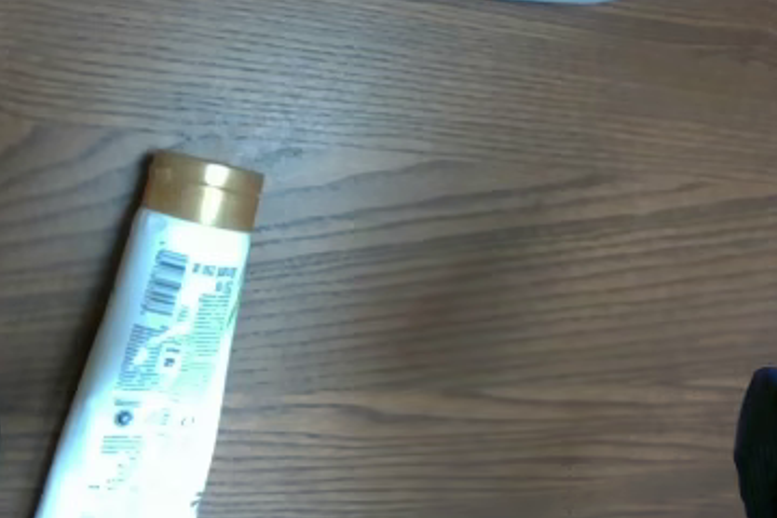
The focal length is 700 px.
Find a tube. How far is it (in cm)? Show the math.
Position in the image: (134, 447)
Edges: (94, 343), (223, 384)
Apparent size = sqrt((223 - 94)**2 + (384 - 343)**2) = 135 px
True size ~ 5.6 cm
Distance = focal length * true size / apparent size = 700 * 5.6 / 135 = 29.0 cm
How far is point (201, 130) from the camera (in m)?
0.331
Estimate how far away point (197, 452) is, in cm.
29.7
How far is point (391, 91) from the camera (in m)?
0.365
